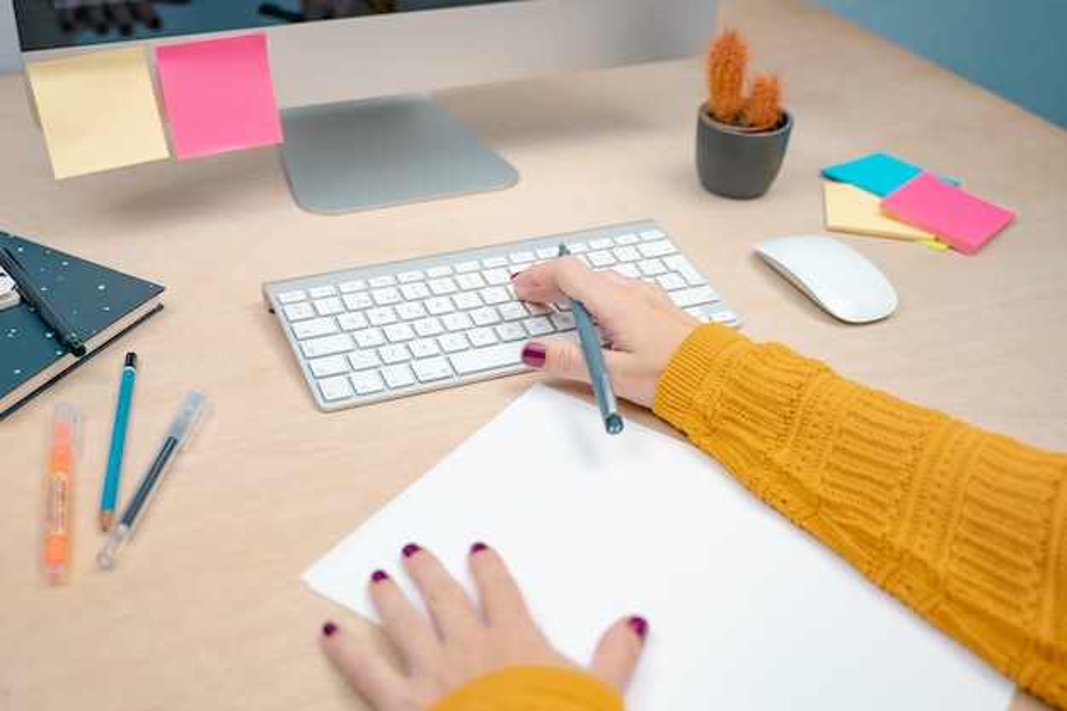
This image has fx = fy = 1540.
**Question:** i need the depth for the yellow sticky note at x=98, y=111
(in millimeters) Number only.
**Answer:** 964

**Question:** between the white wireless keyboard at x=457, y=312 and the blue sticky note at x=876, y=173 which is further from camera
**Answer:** blue sticky note

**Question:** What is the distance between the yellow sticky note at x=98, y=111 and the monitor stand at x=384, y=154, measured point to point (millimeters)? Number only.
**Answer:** 223

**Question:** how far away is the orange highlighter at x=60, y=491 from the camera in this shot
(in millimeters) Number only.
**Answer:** 794

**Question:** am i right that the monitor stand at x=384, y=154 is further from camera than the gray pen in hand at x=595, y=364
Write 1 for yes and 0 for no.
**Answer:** 1

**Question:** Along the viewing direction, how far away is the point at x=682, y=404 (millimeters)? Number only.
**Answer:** 870

